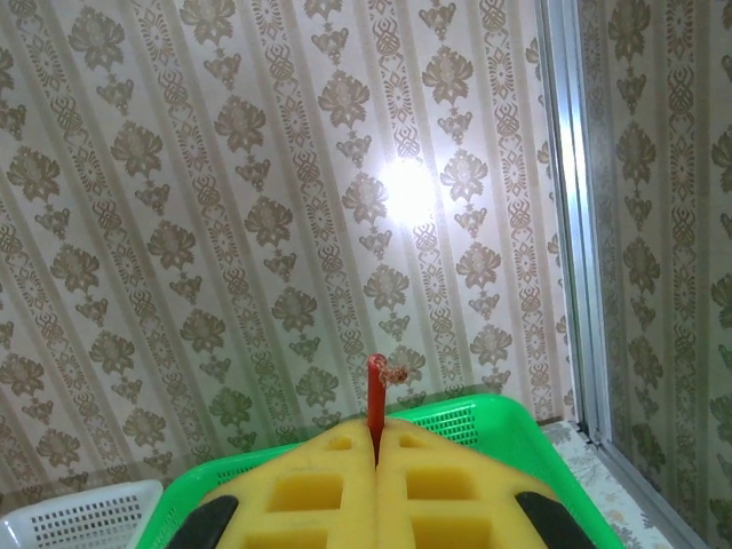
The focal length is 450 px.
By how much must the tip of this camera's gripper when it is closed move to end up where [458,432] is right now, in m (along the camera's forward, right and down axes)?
(0.595, 0.136, 0.210)

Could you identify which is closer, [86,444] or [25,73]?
[25,73]

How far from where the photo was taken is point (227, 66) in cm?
56.7

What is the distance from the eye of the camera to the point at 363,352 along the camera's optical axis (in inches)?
27.35

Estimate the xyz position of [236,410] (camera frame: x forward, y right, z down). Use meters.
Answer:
(0.706, -0.211, 0.215)

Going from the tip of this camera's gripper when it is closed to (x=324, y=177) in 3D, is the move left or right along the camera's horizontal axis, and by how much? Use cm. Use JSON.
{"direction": "left", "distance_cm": 6.3}

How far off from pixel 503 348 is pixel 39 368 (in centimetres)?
71.1

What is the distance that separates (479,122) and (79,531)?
83.0cm

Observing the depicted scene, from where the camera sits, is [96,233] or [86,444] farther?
[86,444]

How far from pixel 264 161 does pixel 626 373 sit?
23.17 inches

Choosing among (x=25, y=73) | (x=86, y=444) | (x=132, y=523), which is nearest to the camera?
(x=25, y=73)

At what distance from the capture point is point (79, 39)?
0.546 m

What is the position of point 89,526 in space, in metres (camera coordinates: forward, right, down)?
(0.656, -0.416, 0.375)

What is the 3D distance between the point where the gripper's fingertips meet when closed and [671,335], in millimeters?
547

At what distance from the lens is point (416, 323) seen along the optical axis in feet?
2.255

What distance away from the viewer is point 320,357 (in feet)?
2.269

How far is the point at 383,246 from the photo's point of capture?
2.132 feet

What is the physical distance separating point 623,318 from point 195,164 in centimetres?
61.9

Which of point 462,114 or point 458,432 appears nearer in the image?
point 462,114

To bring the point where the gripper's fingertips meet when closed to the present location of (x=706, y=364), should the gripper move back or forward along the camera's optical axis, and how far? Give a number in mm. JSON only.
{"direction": "forward", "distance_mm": 375}

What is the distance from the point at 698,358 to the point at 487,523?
1.781ft

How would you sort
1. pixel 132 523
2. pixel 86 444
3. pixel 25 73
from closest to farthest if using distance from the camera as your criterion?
pixel 25 73 < pixel 132 523 < pixel 86 444

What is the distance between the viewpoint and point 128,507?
65.2cm

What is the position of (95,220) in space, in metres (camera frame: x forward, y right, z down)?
(0.609, -0.376, -0.074)

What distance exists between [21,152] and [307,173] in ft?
1.220

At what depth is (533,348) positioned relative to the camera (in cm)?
71.5

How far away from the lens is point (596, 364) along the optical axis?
2.261ft
